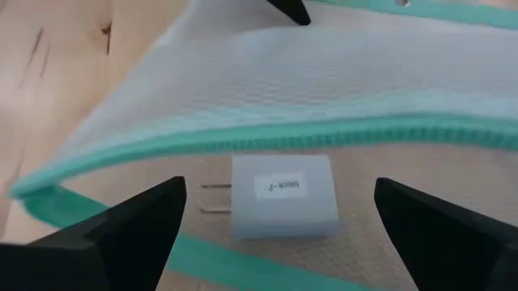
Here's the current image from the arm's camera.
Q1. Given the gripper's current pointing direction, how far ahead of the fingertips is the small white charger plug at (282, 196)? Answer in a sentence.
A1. Projected onto the approach axis, the distance from the fingertips to the small white charger plug at (282, 196) comes to 0.020 m.

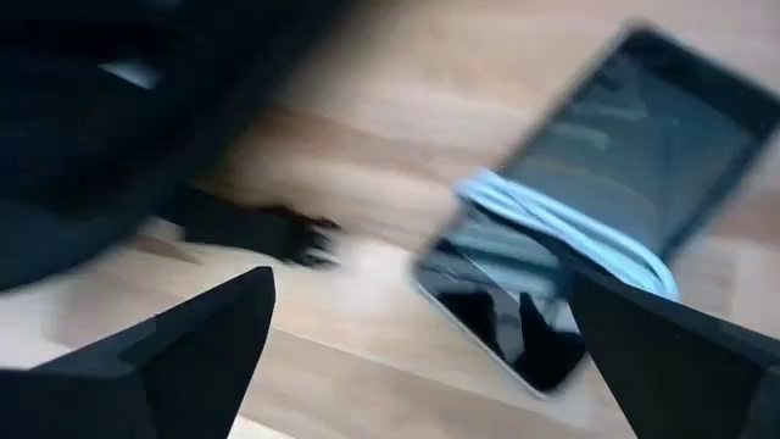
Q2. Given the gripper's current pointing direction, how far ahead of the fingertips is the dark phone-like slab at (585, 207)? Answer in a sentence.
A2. Projected onto the approach axis, the distance from the fingertips to the dark phone-like slab at (585, 207) comes to 0.067 m.

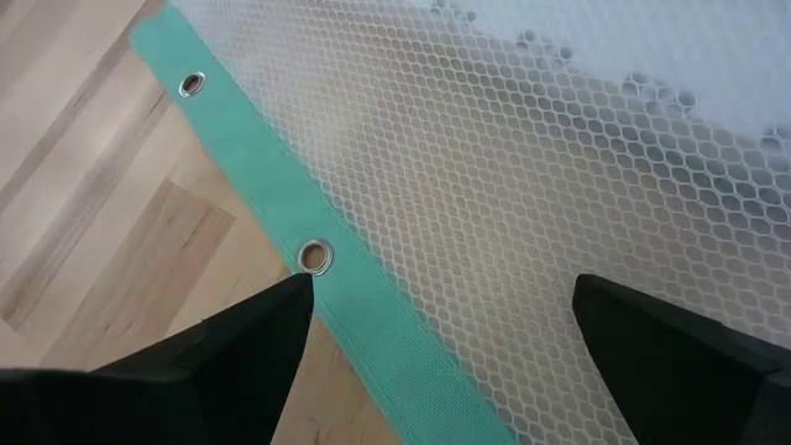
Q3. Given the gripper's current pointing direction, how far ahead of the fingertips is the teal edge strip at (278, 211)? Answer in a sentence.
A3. Projected onto the approach axis, the distance from the fingertips to the teal edge strip at (278, 211) comes to 0.058 m.

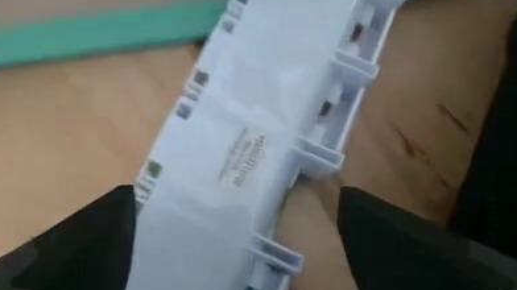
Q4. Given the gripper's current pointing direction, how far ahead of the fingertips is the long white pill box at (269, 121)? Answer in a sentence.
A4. Projected onto the approach axis, the distance from the fingertips to the long white pill box at (269, 121) comes to 0.025 m.

